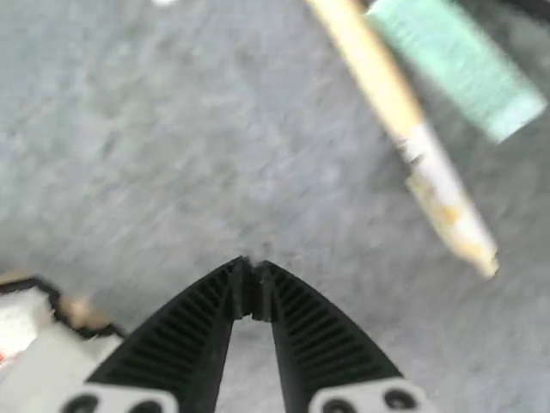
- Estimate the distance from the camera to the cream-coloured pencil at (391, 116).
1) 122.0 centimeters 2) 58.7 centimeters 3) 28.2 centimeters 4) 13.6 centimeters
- 4
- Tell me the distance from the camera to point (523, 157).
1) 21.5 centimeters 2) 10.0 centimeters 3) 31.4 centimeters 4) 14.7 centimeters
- 4
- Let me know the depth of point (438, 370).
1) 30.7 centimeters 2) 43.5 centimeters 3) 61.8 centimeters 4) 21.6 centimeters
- 4
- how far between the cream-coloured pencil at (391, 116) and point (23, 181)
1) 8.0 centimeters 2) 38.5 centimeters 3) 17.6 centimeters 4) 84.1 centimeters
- 3
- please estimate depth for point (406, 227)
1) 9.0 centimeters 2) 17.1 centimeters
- 2
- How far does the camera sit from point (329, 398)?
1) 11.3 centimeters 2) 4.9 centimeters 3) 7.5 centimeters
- 3
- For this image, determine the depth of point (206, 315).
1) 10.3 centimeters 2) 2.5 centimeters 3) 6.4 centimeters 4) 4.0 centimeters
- 1
